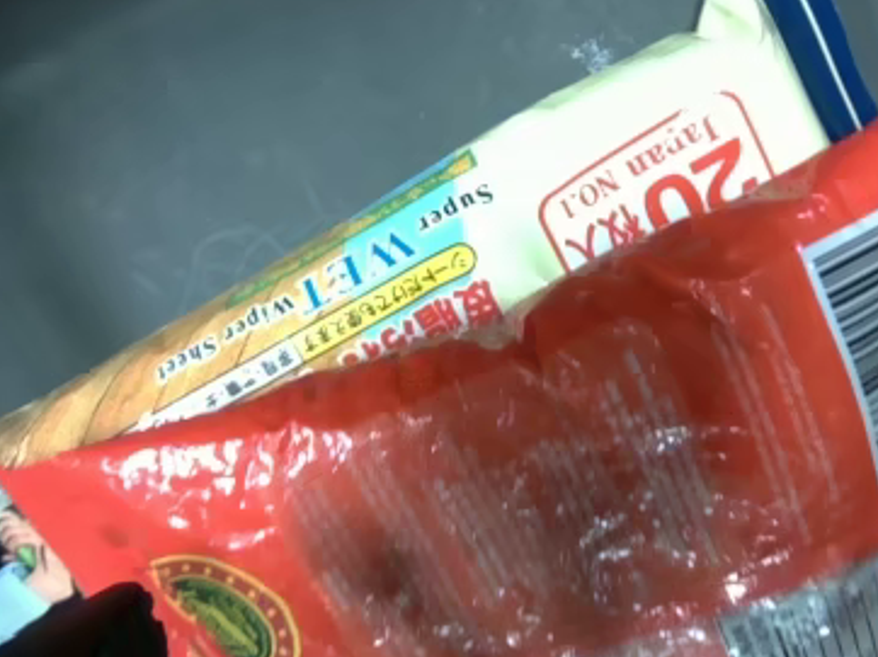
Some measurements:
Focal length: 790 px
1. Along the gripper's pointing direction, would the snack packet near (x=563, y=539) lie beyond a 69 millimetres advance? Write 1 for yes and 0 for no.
0
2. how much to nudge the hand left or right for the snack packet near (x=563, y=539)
Right: 2 millimetres.
